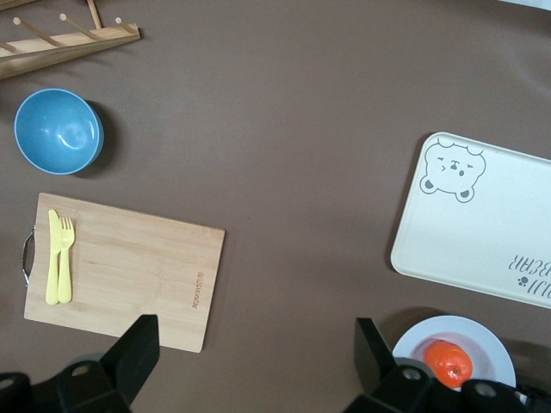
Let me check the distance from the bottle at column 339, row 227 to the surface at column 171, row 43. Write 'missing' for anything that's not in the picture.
missing
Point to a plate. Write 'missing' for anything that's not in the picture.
column 498, row 361
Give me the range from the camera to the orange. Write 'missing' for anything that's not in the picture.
From where the picture was taken, the orange is about 607 millimetres away.
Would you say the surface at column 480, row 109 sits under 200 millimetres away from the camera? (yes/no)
no
